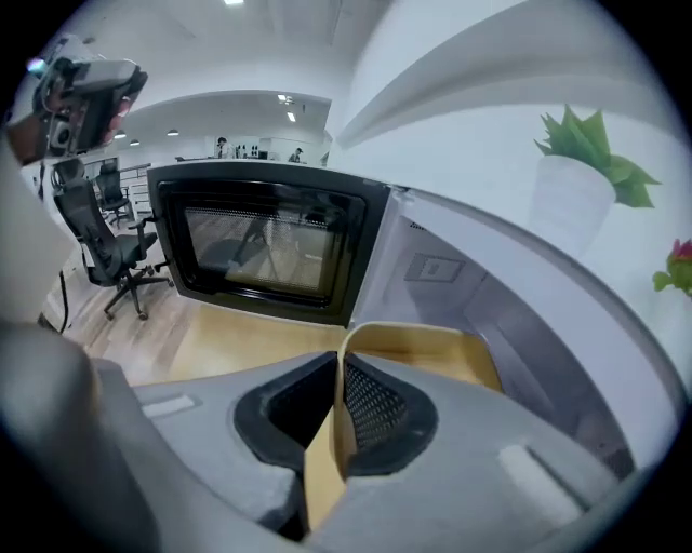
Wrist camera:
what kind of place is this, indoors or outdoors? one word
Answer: Indoors
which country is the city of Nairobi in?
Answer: Kenya
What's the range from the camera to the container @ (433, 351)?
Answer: Around 142 millimetres.
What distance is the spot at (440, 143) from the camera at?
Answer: Around 442 millimetres.
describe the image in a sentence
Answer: A gripper holds the edge of a tan tray-like object in front of an open microwave, with office chairs and a bright room behind it.
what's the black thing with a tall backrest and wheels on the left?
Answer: It's an office chair.
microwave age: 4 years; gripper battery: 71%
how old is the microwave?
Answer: The microwave is 4 years old.
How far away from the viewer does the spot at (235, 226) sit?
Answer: Around 201 millimetres.
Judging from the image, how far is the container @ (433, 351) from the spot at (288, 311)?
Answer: Around 241 millimetres.
